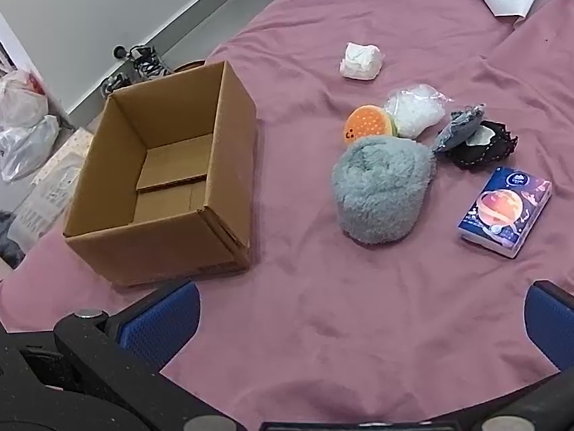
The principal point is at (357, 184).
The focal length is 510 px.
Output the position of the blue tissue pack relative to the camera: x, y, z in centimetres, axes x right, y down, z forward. (11.8, 3.7, 39.4)
